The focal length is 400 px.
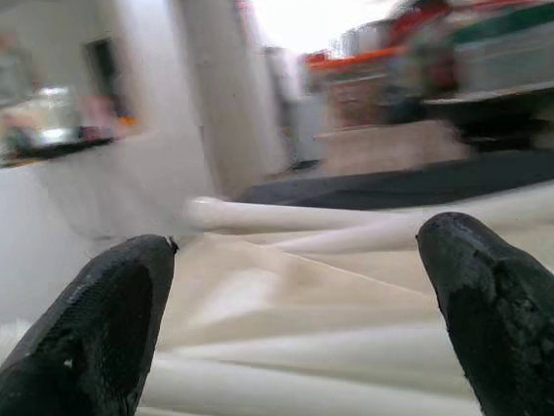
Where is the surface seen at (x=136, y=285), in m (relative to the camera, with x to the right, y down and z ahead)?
(-0.027, 0.015, 0.077)

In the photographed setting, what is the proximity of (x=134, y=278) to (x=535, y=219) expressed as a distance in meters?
0.41

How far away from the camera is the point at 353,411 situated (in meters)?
0.21

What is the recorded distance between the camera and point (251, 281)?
0.44 meters

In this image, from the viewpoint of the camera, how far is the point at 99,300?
0.07 meters

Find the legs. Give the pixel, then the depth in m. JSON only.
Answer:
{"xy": [364, 381], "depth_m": 0.233}

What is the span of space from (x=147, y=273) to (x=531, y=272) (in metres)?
0.07

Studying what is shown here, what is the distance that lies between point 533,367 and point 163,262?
72mm

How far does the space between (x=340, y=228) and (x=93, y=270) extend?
417 millimetres

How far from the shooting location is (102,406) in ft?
0.22

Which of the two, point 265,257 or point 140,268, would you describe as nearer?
point 140,268

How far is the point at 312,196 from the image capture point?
0.73 metres

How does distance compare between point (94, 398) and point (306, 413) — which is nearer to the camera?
point (94, 398)

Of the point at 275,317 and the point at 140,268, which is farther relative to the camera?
the point at 275,317

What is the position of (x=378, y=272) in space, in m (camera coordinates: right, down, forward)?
(0.096, 0.061, 0.388)

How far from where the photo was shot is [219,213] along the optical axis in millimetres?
551

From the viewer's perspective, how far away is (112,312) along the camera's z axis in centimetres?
6.8

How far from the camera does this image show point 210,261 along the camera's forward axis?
508 millimetres
